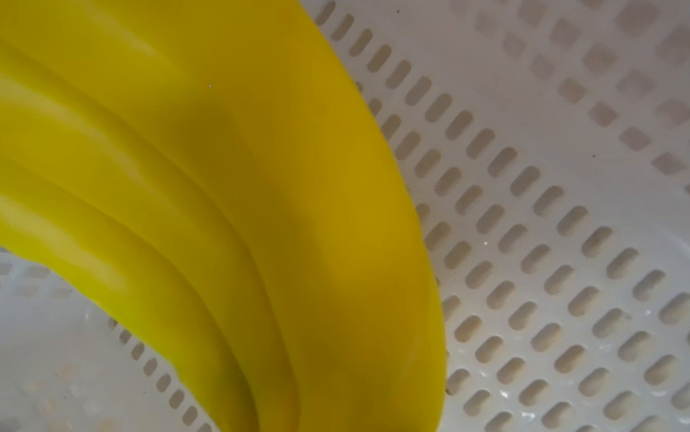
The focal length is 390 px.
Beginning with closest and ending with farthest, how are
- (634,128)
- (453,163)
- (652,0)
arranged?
(652,0) < (634,128) < (453,163)

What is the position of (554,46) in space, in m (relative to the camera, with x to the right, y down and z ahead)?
(0.059, -0.044, 0.122)

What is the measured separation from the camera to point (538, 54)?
128 millimetres

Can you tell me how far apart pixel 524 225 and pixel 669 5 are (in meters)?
0.07

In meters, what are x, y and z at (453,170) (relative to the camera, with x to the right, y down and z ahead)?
(0.039, -0.014, 0.148)

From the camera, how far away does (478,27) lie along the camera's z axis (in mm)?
135

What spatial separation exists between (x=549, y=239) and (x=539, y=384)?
47 mm

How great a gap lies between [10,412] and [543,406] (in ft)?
0.65

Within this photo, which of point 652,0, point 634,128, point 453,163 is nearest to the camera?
point 652,0

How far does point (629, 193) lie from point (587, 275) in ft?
0.09

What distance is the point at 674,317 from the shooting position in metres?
0.13

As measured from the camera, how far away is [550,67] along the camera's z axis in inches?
5.03

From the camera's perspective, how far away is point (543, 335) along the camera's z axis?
13.8cm

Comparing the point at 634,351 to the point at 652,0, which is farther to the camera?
the point at 634,351

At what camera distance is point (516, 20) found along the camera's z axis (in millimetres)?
124

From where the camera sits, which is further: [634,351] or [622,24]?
[634,351]

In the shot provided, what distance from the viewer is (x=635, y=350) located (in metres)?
0.13

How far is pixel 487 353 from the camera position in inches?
5.59

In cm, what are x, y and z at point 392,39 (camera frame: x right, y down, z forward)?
(1.7, -6.0, 15.4)

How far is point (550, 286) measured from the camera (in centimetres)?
13.8

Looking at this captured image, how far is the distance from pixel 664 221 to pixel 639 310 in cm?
2.7

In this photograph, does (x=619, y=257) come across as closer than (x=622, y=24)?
No
